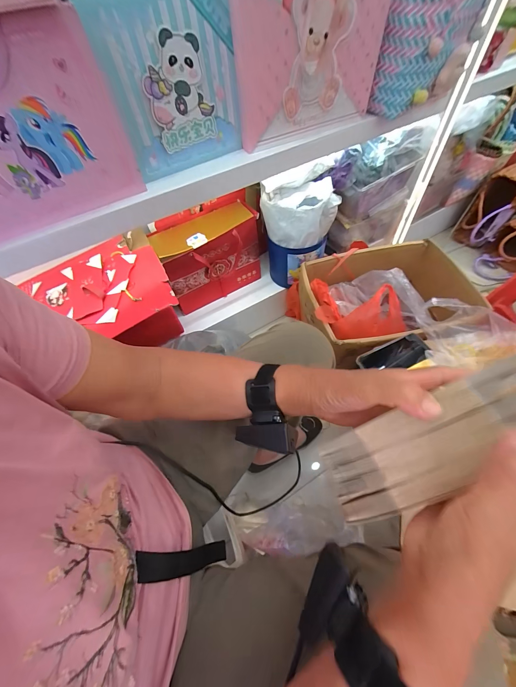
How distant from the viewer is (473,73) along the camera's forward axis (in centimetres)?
71.3

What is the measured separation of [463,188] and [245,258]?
0.962m

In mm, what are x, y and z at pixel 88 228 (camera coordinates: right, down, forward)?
(-334, -227, 523)

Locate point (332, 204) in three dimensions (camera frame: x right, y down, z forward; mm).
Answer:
(212, -394, 754)

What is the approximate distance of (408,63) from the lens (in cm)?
57.2

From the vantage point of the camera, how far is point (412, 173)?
0.858m

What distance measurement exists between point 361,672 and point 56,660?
0.624ft

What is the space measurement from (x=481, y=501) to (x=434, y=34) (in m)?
0.837

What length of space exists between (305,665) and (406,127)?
109.7 cm

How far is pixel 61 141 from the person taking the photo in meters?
0.432

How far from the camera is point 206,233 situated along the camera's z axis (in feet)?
2.605

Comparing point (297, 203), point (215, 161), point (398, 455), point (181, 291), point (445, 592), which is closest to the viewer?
point (445, 592)

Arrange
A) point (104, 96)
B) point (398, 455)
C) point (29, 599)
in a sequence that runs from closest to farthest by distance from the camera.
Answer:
point (29, 599), point (398, 455), point (104, 96)

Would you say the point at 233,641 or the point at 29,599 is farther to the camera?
the point at 233,641

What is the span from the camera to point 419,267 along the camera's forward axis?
0.835 metres

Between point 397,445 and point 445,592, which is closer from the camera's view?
point 445,592

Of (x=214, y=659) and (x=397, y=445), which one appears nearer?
(x=397, y=445)

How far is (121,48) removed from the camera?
15.95 inches

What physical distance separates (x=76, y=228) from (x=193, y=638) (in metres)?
0.663

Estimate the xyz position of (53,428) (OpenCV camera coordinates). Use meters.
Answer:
(-0.159, 0.066, 0.207)

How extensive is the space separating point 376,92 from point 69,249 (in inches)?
30.68

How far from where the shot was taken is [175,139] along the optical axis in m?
0.535

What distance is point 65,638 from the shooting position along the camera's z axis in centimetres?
16.2
